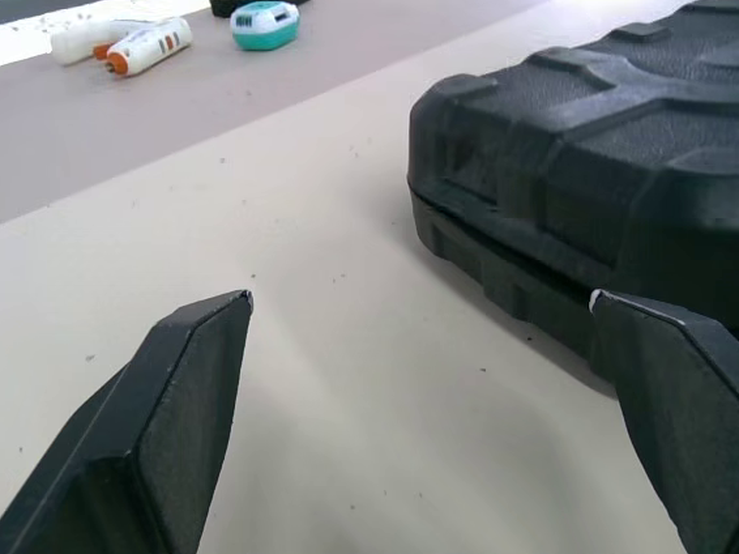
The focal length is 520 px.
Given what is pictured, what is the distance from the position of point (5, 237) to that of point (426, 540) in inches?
9.09

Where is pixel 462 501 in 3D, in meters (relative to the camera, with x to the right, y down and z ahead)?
(0.022, 0.053, 0.120)

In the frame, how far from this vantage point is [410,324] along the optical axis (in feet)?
0.55

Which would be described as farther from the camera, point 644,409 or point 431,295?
point 431,295

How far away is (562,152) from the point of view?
0.14m

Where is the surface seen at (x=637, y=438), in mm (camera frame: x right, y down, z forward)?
(44, 27, 84)

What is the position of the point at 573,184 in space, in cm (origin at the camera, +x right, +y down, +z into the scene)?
(5.6, -2.5, 14.0)

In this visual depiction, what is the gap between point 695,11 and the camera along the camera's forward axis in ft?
0.75

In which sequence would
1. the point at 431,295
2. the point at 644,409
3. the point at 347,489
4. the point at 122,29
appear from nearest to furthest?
the point at 644,409 < the point at 347,489 < the point at 431,295 < the point at 122,29

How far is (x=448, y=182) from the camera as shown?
0.19 m

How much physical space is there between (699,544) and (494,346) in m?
0.09

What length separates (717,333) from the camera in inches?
2.90

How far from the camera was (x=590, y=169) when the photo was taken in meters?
0.14

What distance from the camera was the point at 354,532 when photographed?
0.12 meters

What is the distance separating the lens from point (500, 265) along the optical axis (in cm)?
16.8

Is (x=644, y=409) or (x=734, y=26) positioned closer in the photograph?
(x=644, y=409)

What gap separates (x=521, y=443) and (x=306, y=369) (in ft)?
0.21

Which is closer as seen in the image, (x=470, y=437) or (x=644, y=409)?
(x=644, y=409)

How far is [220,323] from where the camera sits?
0.280 ft

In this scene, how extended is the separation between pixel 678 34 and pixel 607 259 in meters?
0.14

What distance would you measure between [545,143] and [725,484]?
10.7 cm

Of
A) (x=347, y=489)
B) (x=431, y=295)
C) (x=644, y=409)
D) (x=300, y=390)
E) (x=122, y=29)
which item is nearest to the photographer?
(x=644, y=409)

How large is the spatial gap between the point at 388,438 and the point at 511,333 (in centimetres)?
5.3
